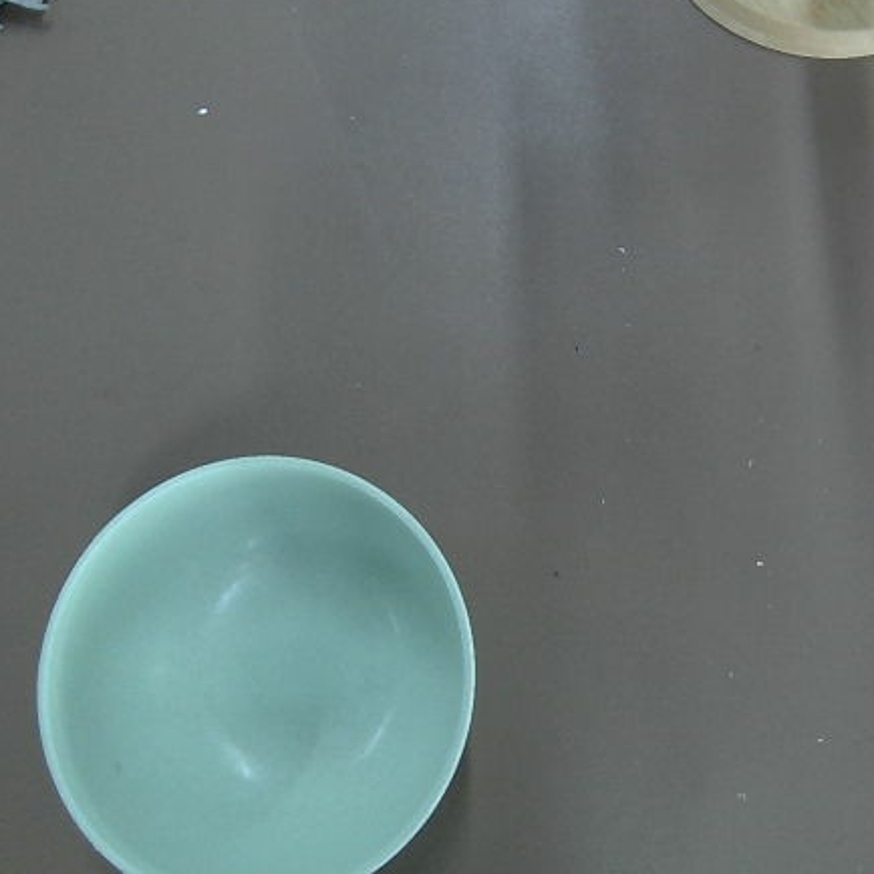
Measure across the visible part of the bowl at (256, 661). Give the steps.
Real size ≈ 13.4 cm
Edge pixels: (41, 665), (474, 665)
Size in the image = 474 − 41 = 433 px
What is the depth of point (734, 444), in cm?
35.3
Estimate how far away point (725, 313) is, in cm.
36.4
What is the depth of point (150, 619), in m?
0.322
